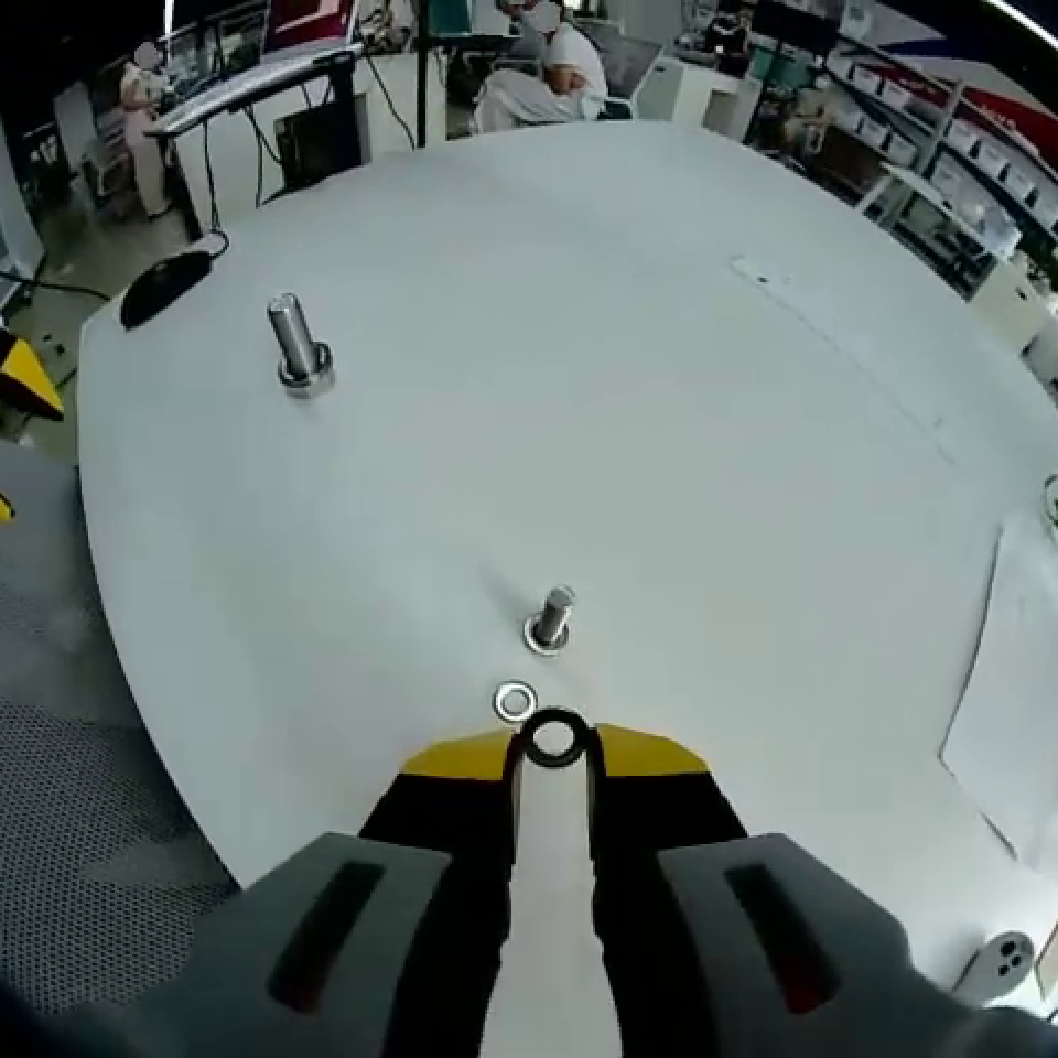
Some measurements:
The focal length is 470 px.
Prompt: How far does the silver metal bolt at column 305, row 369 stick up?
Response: It's 68 millimetres tall.

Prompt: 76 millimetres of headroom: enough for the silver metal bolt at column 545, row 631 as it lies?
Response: Yes

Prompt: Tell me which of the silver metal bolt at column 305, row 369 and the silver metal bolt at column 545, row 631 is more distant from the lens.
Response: The silver metal bolt at column 305, row 369 sits farther back.

